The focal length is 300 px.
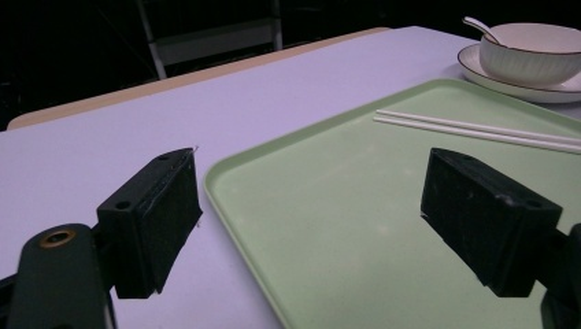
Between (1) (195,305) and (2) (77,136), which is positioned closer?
(1) (195,305)

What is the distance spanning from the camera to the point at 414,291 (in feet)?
0.641

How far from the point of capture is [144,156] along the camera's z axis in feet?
1.079

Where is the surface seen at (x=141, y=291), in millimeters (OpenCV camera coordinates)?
(-37, 32, 74)

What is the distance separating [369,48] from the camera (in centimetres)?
57.4

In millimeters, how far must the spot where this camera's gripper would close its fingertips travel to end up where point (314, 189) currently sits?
165

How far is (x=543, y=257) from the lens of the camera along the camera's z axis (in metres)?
0.073

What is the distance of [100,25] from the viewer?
1580mm

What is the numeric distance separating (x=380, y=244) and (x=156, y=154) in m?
0.254

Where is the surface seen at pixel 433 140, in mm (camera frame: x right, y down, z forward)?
(158, -27, 327)

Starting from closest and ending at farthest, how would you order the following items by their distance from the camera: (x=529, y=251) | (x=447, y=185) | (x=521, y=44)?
(x=529, y=251) < (x=447, y=185) < (x=521, y=44)

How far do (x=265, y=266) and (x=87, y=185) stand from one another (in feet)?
0.682

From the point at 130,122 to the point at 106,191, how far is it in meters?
0.135

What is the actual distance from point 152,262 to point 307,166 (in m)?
0.233

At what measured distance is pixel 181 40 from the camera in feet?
5.272

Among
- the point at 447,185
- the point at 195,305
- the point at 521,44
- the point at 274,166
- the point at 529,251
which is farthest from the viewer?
the point at 521,44

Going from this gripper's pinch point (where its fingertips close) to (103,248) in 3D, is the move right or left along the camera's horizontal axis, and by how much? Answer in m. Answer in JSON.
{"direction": "left", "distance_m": 0.054}

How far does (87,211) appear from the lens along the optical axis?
10.49 inches

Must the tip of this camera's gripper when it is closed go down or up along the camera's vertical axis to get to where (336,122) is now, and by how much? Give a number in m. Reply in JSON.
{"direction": "up", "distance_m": 0.052}

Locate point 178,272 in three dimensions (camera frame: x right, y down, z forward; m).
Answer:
(-0.082, 0.078, 0.216)

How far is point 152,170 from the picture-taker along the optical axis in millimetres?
88

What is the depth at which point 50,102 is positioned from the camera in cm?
160.5

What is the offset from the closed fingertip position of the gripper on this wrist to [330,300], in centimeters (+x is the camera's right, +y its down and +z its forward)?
(1.6, 8.7, 8.2)

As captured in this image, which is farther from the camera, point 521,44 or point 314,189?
point 521,44

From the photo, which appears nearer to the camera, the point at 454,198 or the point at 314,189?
the point at 454,198

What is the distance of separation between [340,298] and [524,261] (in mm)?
139
